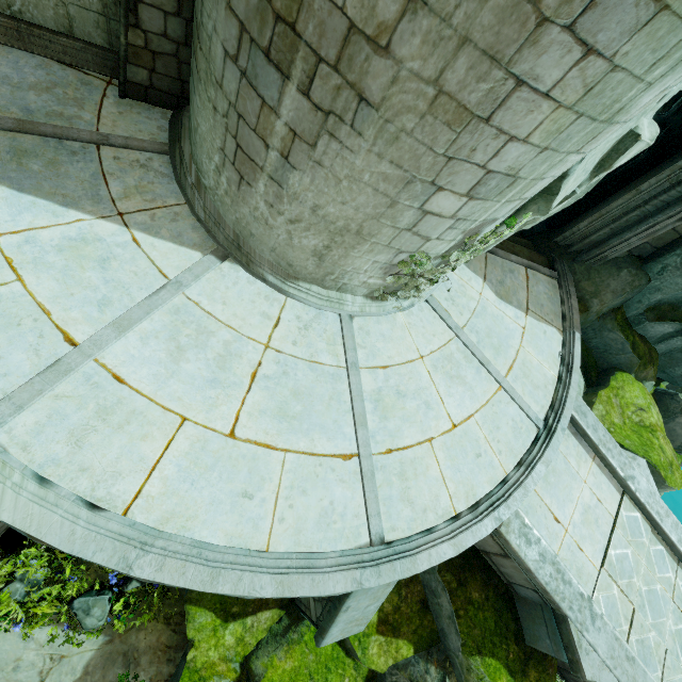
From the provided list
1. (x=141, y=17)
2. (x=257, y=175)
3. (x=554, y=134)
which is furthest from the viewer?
(x=141, y=17)

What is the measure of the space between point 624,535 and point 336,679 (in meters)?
6.63

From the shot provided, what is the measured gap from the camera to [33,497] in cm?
356

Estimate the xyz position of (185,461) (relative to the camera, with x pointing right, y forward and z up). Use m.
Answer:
(-1.98, 4.36, -1.55)

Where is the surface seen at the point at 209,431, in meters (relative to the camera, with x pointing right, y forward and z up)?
(-1.77, 4.60, -1.21)

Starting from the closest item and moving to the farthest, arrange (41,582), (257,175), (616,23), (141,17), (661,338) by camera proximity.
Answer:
(616,23) → (257,175) → (141,17) → (41,582) → (661,338)

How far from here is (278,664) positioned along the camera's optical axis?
6.07m

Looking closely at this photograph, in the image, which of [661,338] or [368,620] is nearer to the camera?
[368,620]

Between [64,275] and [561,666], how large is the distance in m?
11.5

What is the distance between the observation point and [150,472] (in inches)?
164

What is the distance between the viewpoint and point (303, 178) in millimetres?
4145

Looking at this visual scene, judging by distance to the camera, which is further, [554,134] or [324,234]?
[324,234]

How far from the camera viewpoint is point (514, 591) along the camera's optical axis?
22.4 ft

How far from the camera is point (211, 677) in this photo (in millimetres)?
5781

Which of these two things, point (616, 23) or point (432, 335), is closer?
point (616, 23)

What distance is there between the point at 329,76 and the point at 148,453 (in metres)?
4.59

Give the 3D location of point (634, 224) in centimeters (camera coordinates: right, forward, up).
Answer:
(732, 850, 291)

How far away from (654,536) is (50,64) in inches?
589

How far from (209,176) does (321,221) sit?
2126 mm

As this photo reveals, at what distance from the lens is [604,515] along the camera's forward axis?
738 cm

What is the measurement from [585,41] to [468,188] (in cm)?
147

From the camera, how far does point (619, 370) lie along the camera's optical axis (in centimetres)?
988

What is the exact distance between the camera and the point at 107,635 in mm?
6250
